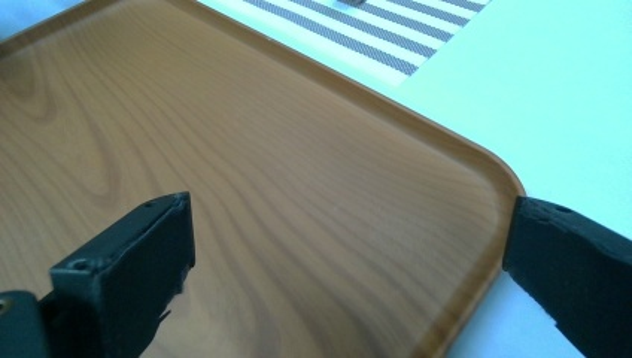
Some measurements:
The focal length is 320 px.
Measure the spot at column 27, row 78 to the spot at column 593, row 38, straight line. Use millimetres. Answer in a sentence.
distance from the spot at column 27, row 78 to the spot at column 593, row 38 is roughly 407 millimeters
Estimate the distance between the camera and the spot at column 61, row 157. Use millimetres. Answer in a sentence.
The estimated depth of the spot at column 61, row 157 from the camera is 199 millimeters.
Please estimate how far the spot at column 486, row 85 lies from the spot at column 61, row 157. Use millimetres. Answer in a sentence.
The Euclidean distance from the spot at column 486, row 85 to the spot at column 61, row 157 measures 266 millimeters.
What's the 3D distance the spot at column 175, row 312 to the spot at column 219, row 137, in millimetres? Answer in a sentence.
Between the spot at column 175, row 312 and the spot at column 219, row 137, the distance is 98 millimeters.
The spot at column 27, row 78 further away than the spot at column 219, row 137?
yep
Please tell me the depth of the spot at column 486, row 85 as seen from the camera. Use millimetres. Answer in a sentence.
The spot at column 486, row 85 appears at a camera distance of 197 millimeters.
